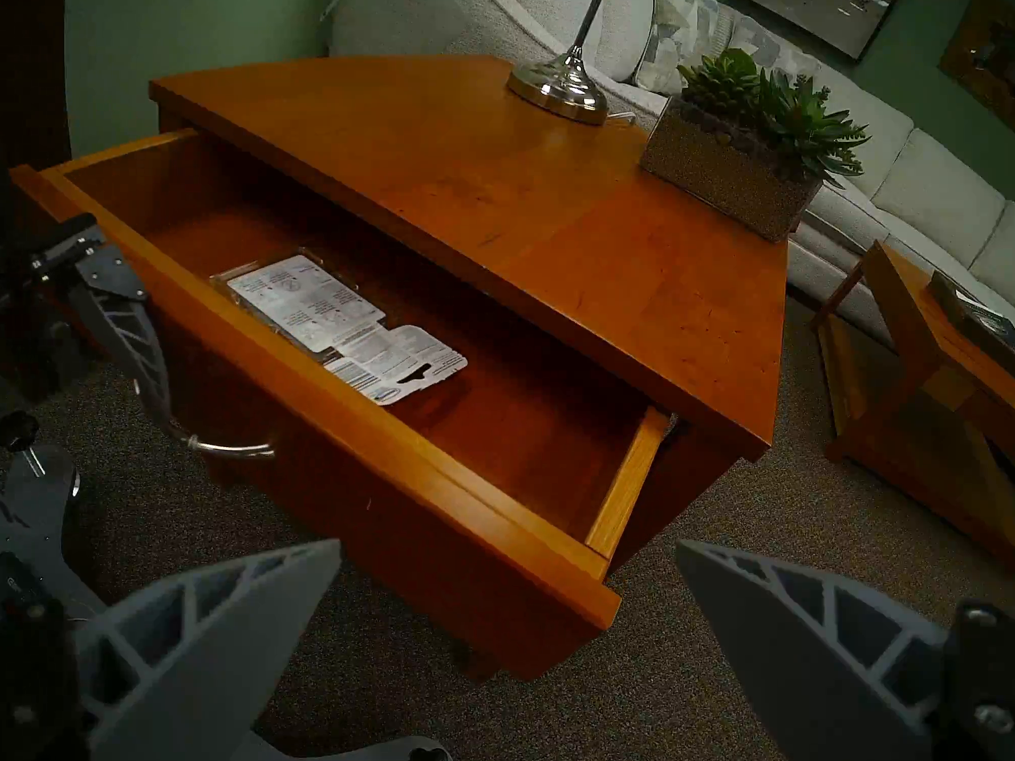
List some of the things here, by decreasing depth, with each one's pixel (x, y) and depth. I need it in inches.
1. patterned throw pillow: [767, 50], 78.3 in
2. brown rectangular planter: [693, 149], 21.5 in
3. green succulent plant: [789, 116], 19.5 in
4. white blister package: [327, 317], 13.3 in
5. wooden coffee table: [619, 334], 12.1 in

